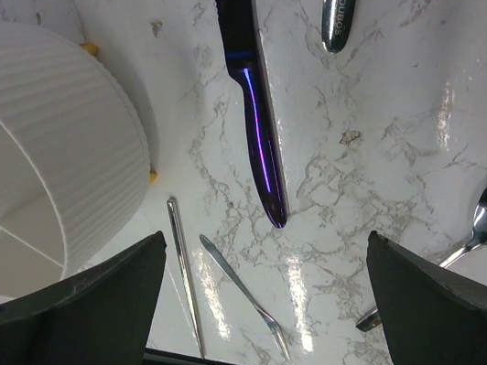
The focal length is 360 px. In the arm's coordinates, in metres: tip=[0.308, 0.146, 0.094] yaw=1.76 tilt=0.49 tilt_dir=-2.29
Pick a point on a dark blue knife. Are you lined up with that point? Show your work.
Dark blue knife: pixel (256, 110)
Going straight down, the gripper lands at: (307, 166)
Error right in the image ~ -0.030 m
Error up in the image ~ 0.033 m
Image right, in the arm's axes = (cos(yaw), sin(yaw)) = (cos(1.76), sin(1.76)) = (-0.188, 0.982)
Image up, in the arm's axes = (-sin(yaw), cos(yaw)) = (-0.982, -0.188)
Move = error right * image right + error up * image up = -0.030 * (-0.188, 0.982) + 0.033 * (-0.982, -0.188) = (-0.027, -0.036) m
Target = tip + move = (0.308, 0.146) + (-0.027, -0.036) = (0.281, 0.110) m
Distance to move = sqrt((-0.027)**2 + (-0.036)**2) = 0.045 m
Lined up (within 0.02 m)? 0.045 >= 0.02, so no
